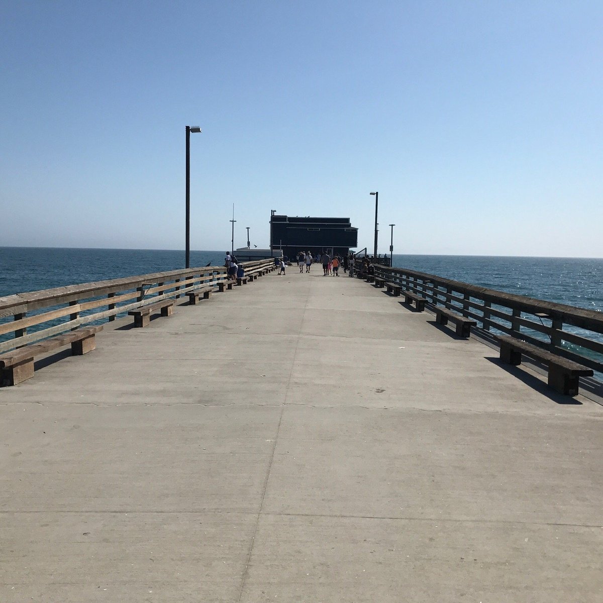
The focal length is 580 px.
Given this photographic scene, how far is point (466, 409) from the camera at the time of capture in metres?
6.58

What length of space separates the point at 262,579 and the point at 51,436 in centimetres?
312

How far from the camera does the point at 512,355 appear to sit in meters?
9.24

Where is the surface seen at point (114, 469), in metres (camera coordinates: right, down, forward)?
(-1.52, 1.36, 4.71)

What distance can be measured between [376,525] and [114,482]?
203 cm

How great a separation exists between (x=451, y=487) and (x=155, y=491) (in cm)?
224

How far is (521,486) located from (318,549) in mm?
1878

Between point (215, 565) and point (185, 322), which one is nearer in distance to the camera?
point (215, 565)

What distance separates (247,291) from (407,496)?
64.8ft

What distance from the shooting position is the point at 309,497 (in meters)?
4.24

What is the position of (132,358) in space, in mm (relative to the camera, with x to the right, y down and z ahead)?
(-2693, 900, 9234)

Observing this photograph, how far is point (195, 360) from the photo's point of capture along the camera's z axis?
9094 mm

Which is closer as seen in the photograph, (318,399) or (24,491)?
(24,491)

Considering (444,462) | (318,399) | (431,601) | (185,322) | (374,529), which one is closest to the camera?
(431,601)

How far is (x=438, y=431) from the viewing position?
19.0 feet

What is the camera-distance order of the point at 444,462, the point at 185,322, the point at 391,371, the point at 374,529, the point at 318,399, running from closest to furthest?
the point at 374,529
the point at 444,462
the point at 318,399
the point at 391,371
the point at 185,322

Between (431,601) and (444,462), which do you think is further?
(444,462)

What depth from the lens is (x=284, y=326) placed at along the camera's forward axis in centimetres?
1320

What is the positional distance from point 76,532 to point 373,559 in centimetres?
188

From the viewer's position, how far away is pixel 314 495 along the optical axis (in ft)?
14.1

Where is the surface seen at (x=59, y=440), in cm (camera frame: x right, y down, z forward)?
(-224, 129, 537)

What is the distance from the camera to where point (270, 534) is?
145 inches

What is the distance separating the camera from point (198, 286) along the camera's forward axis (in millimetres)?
20406
